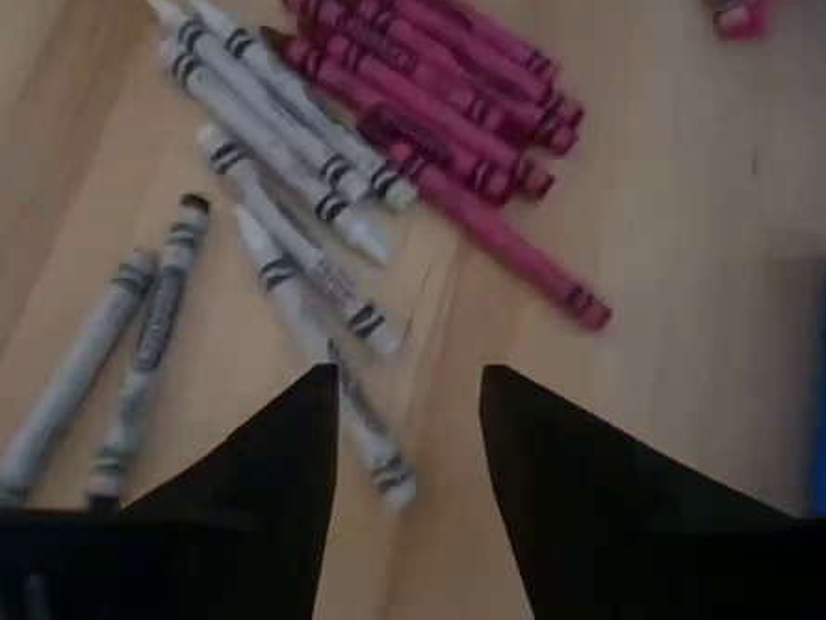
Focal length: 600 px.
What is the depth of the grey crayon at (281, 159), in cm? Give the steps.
Physical span ≈ 9.3 cm
Endpoints: (160, 45), (385, 258)
Span in the image = sqrt((385 - 160)^2 + (258 - 45)^2) = 310 px
Depth = focal length * physical span / span in the image = 600 * 9.3 / 310 = 18.0 cm
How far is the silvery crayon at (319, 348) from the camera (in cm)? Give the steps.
Physical span ≈ 9.1 cm
Endpoints: (238, 207), (407, 501)
Span in the image = sqrt((407 - 238)^2 + (501 - 207)^2) = 339 px
Depth = focal length * physical span / span in the image = 600 * 9.1 / 339 = 16.1 cm
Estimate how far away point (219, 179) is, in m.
0.17
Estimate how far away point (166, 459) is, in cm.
15.5
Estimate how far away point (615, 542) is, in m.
0.06
